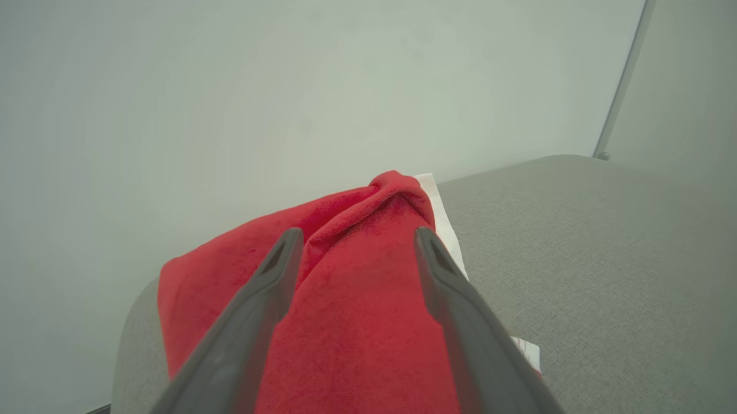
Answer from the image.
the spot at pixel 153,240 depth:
42 cm
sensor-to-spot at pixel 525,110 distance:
68 cm
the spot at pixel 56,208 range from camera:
34 cm
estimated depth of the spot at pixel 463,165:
67 cm
